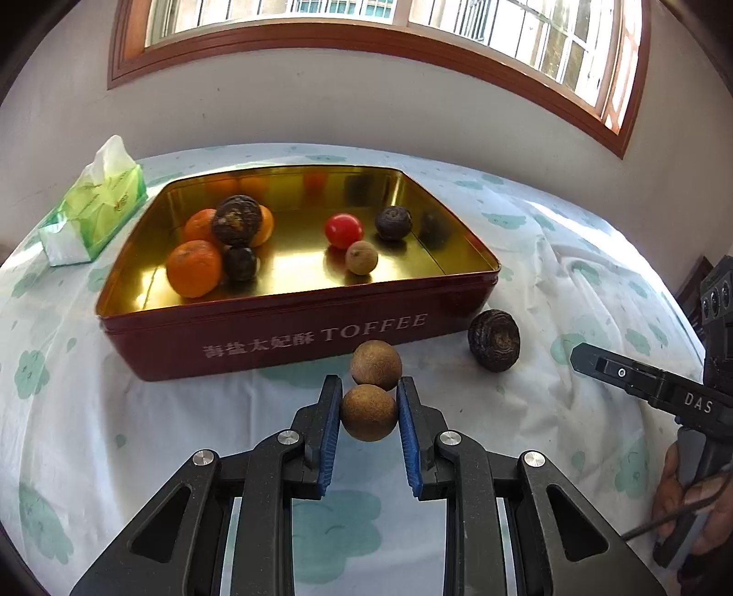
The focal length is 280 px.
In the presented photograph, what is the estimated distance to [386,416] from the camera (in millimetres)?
104

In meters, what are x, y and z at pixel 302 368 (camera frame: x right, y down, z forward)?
(-0.036, 0.031, 0.149)

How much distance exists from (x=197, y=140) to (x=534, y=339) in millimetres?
770

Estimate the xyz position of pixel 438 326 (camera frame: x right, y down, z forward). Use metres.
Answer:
(0.044, 0.010, 0.172)

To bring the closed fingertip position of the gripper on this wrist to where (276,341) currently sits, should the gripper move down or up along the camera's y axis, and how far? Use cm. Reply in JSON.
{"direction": "up", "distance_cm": 2.0}

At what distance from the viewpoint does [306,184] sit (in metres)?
0.25

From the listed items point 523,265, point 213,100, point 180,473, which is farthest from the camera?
point 213,100

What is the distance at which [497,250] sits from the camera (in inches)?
11.16

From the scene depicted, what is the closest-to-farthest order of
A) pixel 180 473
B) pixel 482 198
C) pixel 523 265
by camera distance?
pixel 180 473
pixel 523 265
pixel 482 198

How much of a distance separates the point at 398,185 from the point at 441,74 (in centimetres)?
45.5

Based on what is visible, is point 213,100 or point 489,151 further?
point 489,151

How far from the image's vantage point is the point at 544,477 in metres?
0.06

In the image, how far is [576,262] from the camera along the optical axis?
0.31 meters

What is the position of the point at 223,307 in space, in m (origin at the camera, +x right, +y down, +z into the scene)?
(-0.061, -0.001, 0.108)

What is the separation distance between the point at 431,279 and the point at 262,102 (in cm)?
62.2

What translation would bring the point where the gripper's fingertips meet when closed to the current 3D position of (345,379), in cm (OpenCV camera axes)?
(-1.2, 0.2, 1.9)

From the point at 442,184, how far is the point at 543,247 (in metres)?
0.20

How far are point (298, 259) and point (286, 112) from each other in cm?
51.2

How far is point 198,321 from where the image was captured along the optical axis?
107mm

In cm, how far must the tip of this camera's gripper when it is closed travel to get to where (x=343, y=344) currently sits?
3.0

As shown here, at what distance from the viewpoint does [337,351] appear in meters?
0.15

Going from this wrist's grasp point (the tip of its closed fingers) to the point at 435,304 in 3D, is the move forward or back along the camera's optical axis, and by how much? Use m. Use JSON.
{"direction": "forward", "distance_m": 0.023}

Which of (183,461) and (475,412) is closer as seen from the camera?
(183,461)

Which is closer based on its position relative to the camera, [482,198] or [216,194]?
[216,194]

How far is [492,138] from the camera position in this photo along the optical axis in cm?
55.7

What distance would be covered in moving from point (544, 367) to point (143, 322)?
23.8 centimetres

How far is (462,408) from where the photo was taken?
14.5cm
